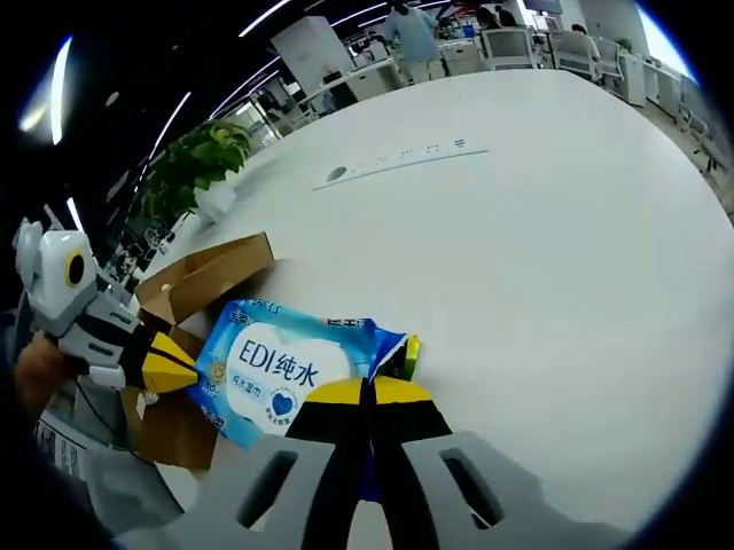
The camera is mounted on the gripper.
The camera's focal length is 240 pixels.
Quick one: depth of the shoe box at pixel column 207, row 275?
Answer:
8.0 in
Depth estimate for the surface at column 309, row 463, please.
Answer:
1.9 in
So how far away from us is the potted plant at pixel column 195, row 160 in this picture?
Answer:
18.3 in
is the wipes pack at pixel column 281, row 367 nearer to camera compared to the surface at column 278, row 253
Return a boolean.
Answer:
true
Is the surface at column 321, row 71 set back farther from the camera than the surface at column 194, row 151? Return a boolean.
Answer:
true
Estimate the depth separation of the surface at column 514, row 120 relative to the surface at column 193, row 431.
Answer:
4.9 in
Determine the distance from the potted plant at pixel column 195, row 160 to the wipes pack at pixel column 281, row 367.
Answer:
24.4 in
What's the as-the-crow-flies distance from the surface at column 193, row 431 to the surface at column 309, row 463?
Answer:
9.2 in
